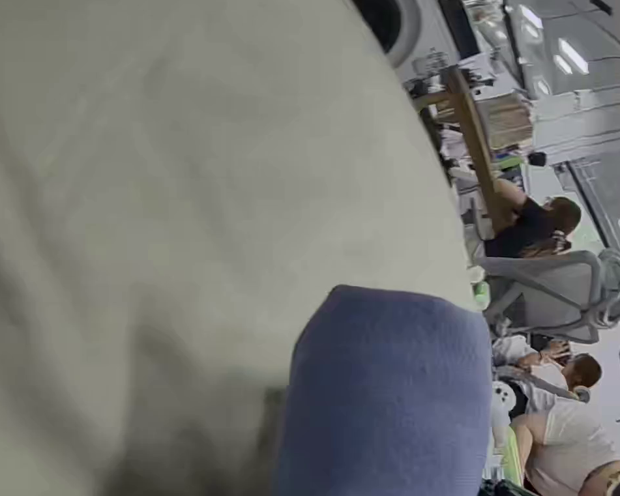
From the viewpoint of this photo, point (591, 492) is 65.1 cm away.
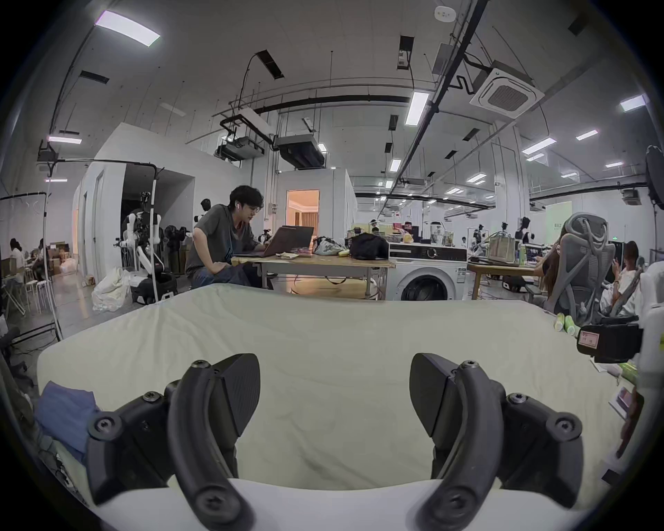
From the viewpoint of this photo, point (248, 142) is 439.1 cm away.
